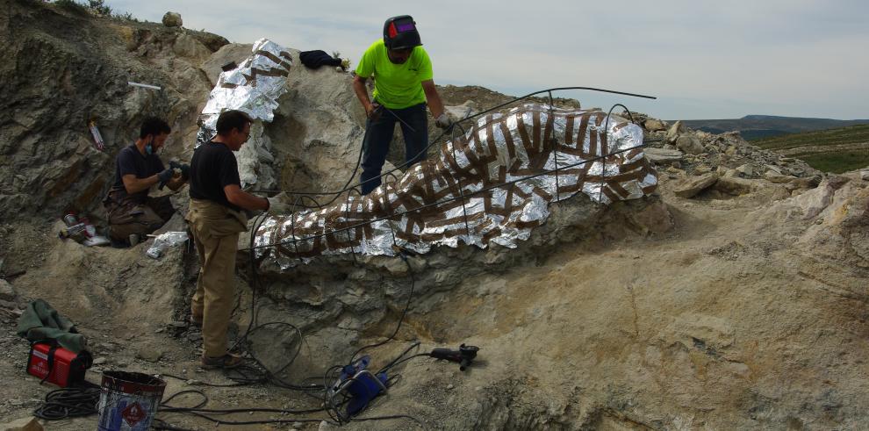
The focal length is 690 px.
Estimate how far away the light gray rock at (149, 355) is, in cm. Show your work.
Endpoints: (136, 354), (162, 356)
Real span: about 18.8 cm
Span in the image = sqrt((162 - 136)^2 + (356 - 354)^2) = 26 px
Depth = focal length * real span / span in the image = 690 * 18.8 / 26 = 498.9 cm
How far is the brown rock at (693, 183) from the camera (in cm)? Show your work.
Endpoints: (678, 196), (716, 173)
Real span: about 35.2 cm
Span in the image = sqrt((716 - 678)^2 + (196 - 173)^2) = 44 px
Depth = focal length * real span / span in the image = 690 * 35.2 / 44 = 552.0 cm
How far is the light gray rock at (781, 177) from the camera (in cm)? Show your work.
Endpoints: (764, 172), (791, 181)
Real span: about 23.1 cm
Span in the image = sqrt((791 - 764)^2 + (181 - 172)^2) = 28 px
Depth = focal length * real span / span in the image = 690 * 23.1 / 28 = 569.3 cm
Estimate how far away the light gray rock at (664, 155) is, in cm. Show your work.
Endpoints: (645, 155), (683, 157)
Real span: about 36.9 cm
Span in the image = sqrt((683 - 645)^2 + (157 - 155)^2) = 38 px
Depth = focal length * real span / span in the image = 690 * 36.9 / 38 = 670.0 cm
